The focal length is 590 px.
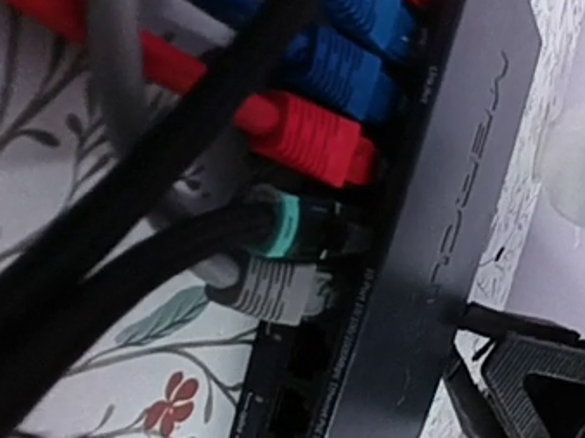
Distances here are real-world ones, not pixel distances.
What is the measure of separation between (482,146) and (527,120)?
0.850ft

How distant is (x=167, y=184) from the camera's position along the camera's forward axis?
0.232 ft

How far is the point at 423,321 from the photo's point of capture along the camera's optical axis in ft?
0.531

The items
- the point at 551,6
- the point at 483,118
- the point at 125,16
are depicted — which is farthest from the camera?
the point at 551,6

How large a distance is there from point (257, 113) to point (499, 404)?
0.443 feet

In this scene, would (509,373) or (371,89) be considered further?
(509,373)

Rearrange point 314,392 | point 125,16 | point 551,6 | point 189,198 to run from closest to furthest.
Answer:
point 125,16 → point 189,198 → point 314,392 → point 551,6

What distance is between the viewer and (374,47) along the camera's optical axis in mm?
113

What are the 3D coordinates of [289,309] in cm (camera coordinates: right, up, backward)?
(-0.1, -1.7, -11.2)

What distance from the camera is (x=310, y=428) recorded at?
0.127 metres

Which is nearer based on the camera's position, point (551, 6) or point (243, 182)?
point (243, 182)

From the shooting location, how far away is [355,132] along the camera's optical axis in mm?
114

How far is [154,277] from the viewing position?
0.070 m

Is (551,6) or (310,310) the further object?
(551,6)

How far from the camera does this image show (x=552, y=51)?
1.403 feet

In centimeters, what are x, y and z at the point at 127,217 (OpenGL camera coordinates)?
(-1.9, 0.0, -6.7)

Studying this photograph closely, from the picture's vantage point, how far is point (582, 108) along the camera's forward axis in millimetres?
451

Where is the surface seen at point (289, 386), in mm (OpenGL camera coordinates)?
(-1, -38, -132)

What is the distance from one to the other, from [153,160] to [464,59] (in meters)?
0.089

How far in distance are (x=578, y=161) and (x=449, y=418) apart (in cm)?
23.6

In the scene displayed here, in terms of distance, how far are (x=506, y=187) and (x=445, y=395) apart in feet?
0.513

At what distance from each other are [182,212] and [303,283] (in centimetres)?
3.0

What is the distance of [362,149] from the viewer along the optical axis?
11.8 centimetres
